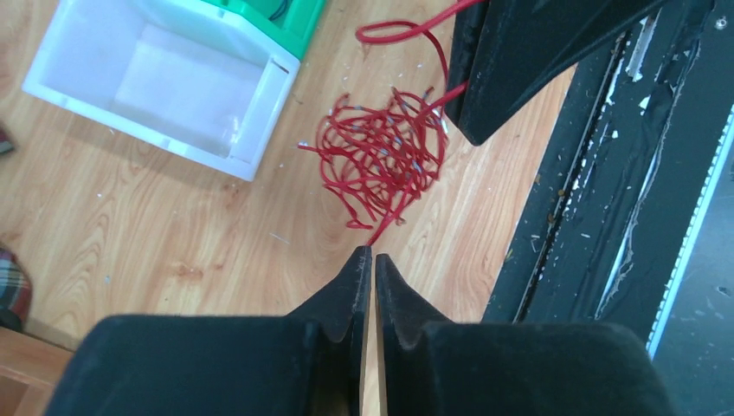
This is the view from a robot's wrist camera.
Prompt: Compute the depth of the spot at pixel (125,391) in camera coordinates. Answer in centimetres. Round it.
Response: about 3 cm

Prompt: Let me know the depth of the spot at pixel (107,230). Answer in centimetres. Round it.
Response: about 37 cm

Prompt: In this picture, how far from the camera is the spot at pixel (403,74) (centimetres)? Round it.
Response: about 37 cm

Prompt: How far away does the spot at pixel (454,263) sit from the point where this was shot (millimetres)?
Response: about 364 mm

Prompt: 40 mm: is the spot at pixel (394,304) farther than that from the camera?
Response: yes

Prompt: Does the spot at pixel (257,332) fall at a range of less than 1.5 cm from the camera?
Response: no

